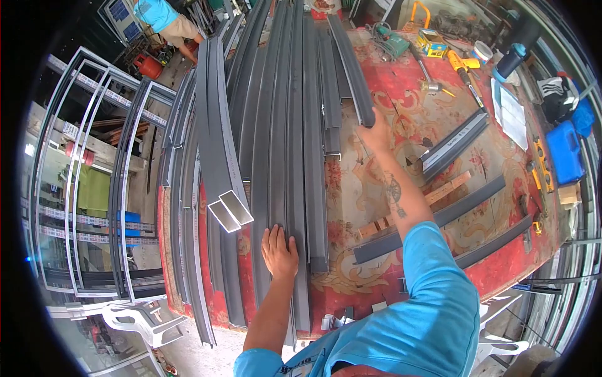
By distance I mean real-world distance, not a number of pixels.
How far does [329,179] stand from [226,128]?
13.55 inches

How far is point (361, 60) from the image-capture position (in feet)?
2.074

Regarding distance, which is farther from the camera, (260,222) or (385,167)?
(260,222)

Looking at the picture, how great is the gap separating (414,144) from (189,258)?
835 millimetres

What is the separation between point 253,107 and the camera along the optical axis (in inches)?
23.66

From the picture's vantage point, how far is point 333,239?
52.4 cm

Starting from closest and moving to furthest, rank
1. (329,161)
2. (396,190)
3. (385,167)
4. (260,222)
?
(396,190)
(385,167)
(260,222)
(329,161)

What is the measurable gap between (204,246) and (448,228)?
793 mm

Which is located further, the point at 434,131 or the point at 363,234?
the point at 434,131

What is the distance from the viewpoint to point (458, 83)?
1.870 feet

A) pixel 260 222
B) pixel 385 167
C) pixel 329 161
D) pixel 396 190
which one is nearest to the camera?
pixel 396 190

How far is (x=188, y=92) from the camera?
2.112ft

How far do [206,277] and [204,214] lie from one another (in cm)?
22.1

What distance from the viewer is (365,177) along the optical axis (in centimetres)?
55.0

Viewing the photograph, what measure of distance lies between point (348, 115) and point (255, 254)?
0.510 metres

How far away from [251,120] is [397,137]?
1.562 ft

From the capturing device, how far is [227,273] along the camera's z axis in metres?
0.495

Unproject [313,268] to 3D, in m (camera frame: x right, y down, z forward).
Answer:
(-0.014, 0.234, 0.512)

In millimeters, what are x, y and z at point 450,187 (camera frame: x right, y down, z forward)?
(386, 7, 471)

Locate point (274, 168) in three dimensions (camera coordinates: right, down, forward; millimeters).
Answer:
(-130, -50, 559)

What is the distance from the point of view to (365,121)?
0.528 metres

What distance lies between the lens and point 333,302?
19.00 inches

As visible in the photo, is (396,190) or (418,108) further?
(418,108)
